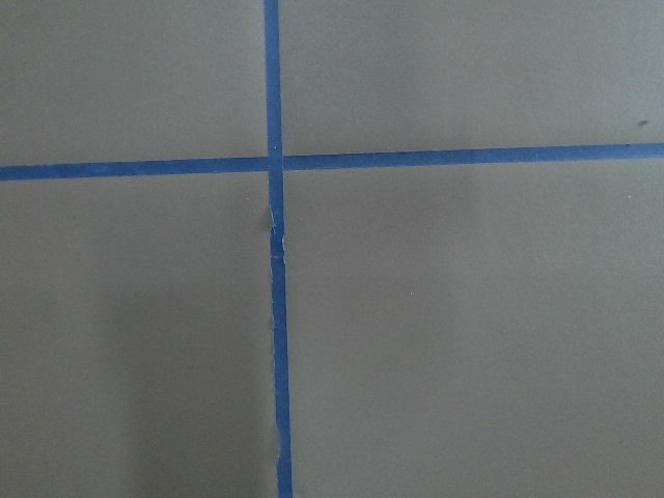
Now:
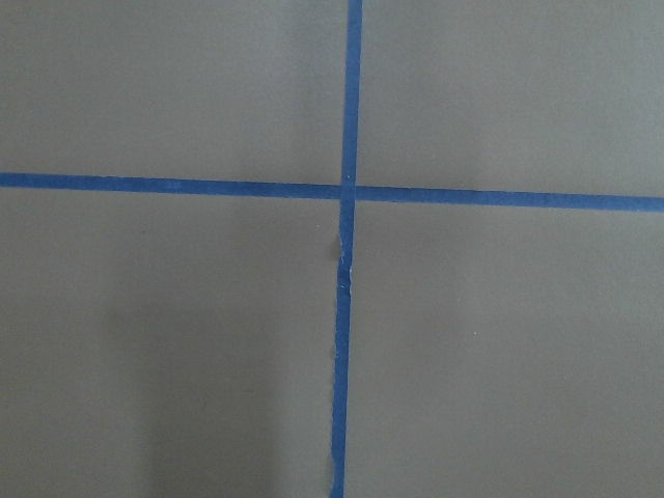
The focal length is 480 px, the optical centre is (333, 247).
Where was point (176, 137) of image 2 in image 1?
[101, 120]
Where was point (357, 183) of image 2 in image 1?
[284, 153]
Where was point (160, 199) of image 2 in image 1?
[89, 183]
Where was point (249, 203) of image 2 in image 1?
[177, 181]
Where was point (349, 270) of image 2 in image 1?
[281, 240]
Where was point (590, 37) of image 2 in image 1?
out of view
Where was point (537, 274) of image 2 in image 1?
[469, 231]
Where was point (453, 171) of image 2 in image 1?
[379, 135]
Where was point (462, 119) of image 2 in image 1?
[384, 83]
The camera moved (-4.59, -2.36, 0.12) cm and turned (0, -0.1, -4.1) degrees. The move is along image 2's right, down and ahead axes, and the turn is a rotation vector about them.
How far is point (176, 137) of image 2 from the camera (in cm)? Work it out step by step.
Match in image 1: (101, 120)
Lens distortion: small
Without the rotation = (101, 120) rotated by (0, 0.1, 4.1) degrees = (112, 104)
Shift in x = 112 - 176 = -64 px
Pixels from centre = 112 - 333 = -221 px
Depth = (focal length · move right - pixels from centre · move ahead) / shift = (480 · (-4.59) - (-221) · 0.12) / (-64) = (-2203.2 - (-26.52)) / (-64) = -2176.68 / (-64) = 34.0 cm
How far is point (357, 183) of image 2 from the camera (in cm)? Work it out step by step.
Match in image 1: (284, 153)
Lens distortion: small
Without the rotation = (284, 153) rotated by (0, 0.1, 4.1) degrees = (292, 150)
Shift in x = 292 - 357 = -65 px
Pixels from centre = 292 - 333 = -41 px
Depth = (focal length · move right - pixels from centre · move ahead) / shift = (480 · (-4.59) - (-41) · 0.12) / (-65) = (-2203.2 - (-4.92)) / (-65) = -2198.28 / (-65) = 33.8 cm
